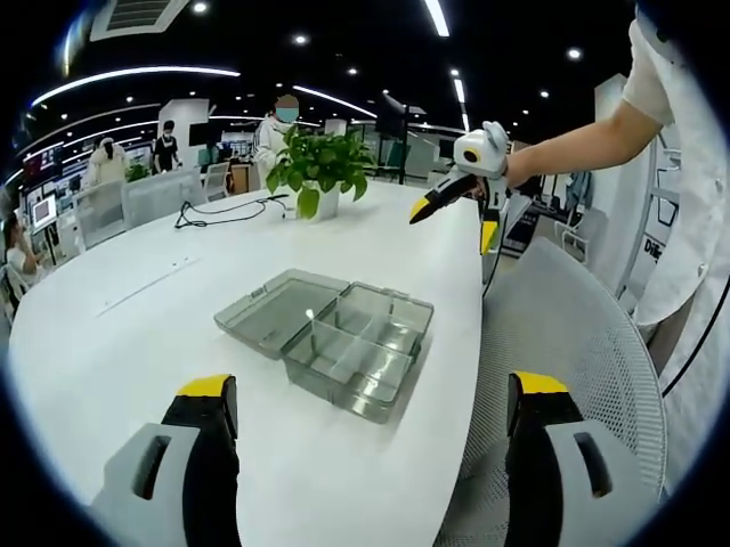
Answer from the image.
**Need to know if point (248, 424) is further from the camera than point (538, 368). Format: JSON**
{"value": false}

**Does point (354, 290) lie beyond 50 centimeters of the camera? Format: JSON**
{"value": false}

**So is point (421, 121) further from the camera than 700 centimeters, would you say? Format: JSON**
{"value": false}

